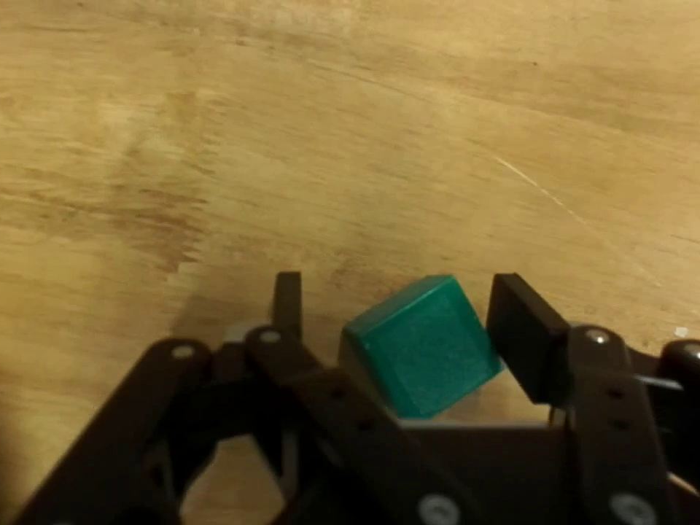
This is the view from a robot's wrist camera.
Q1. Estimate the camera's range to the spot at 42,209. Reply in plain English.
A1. The depth is 17.0 cm.

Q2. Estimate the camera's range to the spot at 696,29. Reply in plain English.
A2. The depth is 21.6 cm.

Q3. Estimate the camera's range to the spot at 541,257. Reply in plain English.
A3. The depth is 20.0 cm.

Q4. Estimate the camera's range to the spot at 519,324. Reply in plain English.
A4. The depth is 15.1 cm.

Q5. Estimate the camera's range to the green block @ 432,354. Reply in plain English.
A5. The depth is 16.2 cm.

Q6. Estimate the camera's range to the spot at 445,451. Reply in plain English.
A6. The depth is 8.9 cm.

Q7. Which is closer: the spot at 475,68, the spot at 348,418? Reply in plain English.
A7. the spot at 348,418

